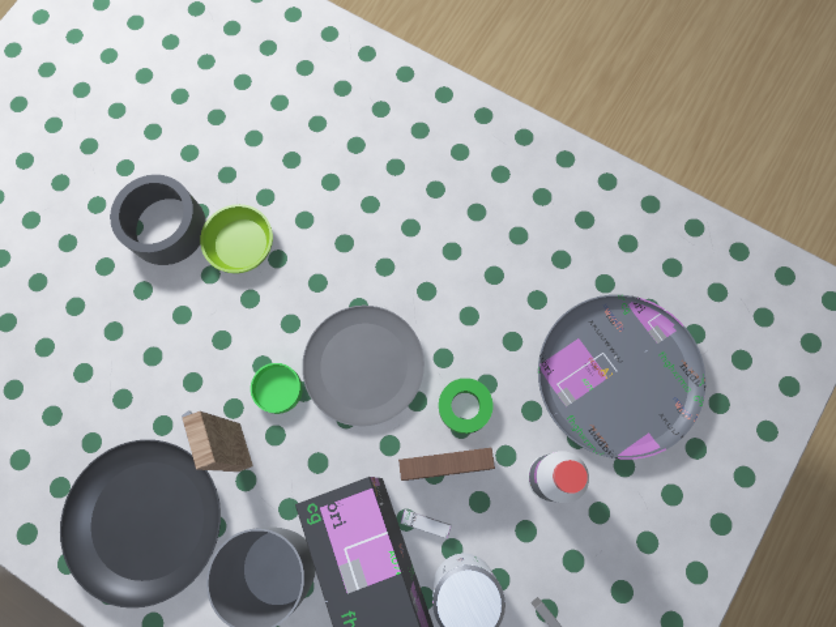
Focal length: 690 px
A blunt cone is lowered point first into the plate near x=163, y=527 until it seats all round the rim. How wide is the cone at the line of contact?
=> 17 cm.
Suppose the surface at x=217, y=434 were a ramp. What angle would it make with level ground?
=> 90°.
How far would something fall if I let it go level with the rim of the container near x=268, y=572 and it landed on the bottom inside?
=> 10 cm.
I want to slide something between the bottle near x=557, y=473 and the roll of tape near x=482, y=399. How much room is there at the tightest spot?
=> 7 cm.
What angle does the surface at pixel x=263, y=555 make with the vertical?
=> 90°.
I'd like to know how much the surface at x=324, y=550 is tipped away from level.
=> 0°.
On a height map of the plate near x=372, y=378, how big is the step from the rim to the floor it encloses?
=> 1 cm.
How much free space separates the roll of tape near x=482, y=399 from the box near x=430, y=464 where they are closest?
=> 2 cm.
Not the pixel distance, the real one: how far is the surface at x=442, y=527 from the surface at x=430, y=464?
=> 8 cm.
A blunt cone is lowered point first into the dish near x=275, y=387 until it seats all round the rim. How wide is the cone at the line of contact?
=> 5 cm.
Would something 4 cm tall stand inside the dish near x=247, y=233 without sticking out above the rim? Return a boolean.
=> False
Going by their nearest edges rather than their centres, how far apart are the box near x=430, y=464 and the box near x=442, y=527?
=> 3 cm.
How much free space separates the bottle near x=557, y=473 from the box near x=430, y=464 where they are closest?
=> 4 cm.
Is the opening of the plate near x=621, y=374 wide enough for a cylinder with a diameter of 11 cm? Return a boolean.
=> True
